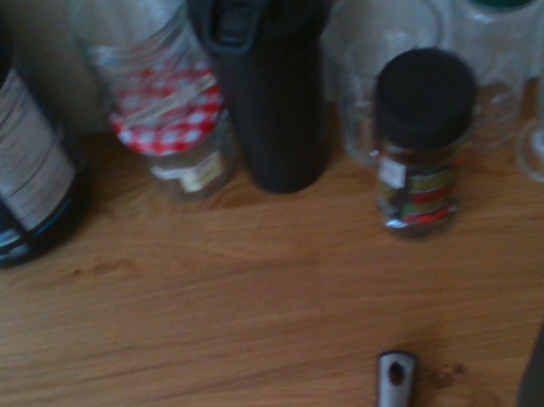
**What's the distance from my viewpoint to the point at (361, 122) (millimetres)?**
About 592 millimetres

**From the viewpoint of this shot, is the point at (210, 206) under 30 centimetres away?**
No

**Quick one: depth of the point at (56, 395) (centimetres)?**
About 60.8 centimetres

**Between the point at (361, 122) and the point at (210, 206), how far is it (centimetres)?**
About 15.1 centimetres

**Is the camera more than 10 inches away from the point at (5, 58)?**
Yes

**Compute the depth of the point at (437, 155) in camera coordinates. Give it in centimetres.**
About 50.6 centimetres

